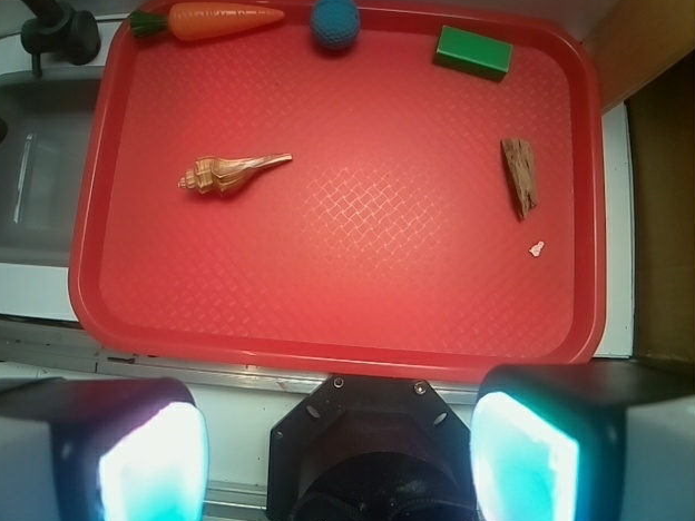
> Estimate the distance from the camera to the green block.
approx. 299mm
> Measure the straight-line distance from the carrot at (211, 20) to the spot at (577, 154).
approx. 325mm
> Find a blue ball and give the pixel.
(336, 20)
